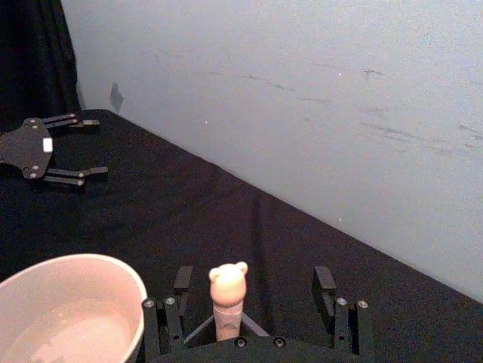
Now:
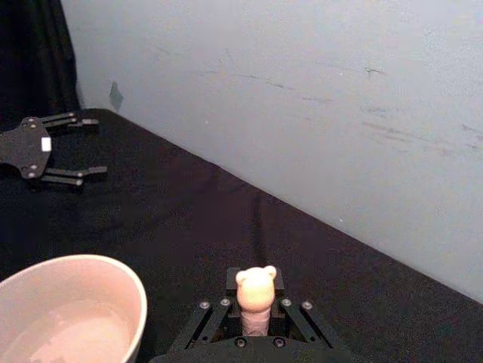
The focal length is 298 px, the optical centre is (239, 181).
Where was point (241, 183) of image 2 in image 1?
[241, 183]
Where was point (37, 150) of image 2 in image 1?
[38, 151]
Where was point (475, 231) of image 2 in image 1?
[472, 230]
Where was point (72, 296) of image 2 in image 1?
[73, 295]
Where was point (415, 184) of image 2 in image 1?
[413, 184]
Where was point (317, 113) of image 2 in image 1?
[316, 113]
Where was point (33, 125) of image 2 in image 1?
[35, 126]
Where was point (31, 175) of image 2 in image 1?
[33, 175]
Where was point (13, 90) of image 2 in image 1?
[13, 91]
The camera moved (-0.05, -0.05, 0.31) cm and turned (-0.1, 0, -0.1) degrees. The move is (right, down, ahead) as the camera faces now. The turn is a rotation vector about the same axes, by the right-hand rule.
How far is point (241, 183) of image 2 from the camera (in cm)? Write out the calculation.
In image 1: (241, 183)
Lens distortion: small
Without the rotation = (241, 183) rotated by (0.1, 0, 0.1) degrees = (241, 182)
Parallax in y = 182 − 183 = -1 px, too small to triangulate
Depth by eye ≈ 52.3 cm
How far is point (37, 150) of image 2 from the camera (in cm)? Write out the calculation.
In image 1: (38, 151)
Lens distortion: small
Without the rotation = (38, 151) rotated by (0.1, 0, 0.1) degrees = (38, 150)
Parallax in x = 38 − 37 = 1 px, too small to triangulate
Depth by eye ≈ 30.7 cm
